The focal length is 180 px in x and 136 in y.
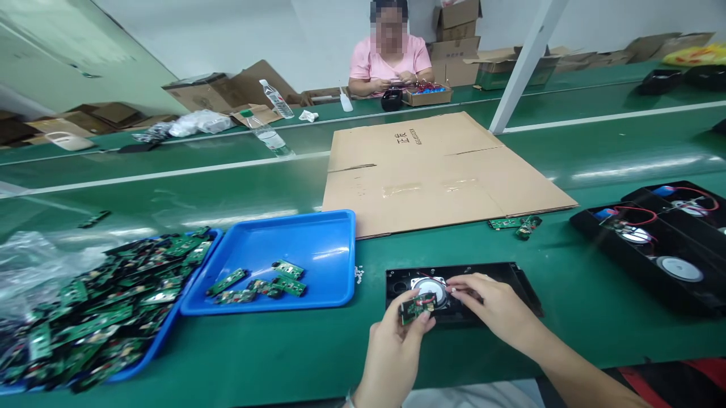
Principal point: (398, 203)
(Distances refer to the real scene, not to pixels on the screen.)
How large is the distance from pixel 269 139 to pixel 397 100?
0.695 metres

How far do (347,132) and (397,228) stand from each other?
0.648 m

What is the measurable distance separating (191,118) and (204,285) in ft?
4.252

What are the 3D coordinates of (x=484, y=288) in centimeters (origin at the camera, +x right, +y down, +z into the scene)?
(10.8, 14.1, 22.3)

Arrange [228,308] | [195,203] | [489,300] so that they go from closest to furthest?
[489,300]
[228,308]
[195,203]

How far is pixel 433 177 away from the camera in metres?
0.538

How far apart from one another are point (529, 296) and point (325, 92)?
2.639 metres

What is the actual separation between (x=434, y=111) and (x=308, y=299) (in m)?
1.292

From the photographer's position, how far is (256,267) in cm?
41.1

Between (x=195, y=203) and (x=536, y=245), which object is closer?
(x=536, y=245)

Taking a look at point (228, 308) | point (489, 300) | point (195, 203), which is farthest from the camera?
point (195, 203)

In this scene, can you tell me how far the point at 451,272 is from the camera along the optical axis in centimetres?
37.2

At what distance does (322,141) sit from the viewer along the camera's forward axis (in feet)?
4.393

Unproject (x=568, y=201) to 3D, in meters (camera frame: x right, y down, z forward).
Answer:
(0.412, -0.005, 0.432)

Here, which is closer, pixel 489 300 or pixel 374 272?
pixel 489 300

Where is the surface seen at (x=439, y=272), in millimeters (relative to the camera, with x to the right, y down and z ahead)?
(84, 191, 370)

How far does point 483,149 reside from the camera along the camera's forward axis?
1.996 ft

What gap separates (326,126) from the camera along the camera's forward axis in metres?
0.988

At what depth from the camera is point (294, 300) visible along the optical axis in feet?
1.133

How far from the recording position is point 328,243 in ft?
1.343

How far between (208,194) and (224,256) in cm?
37.7

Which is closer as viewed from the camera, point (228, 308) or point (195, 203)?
point (228, 308)

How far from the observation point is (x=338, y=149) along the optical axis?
2.301ft
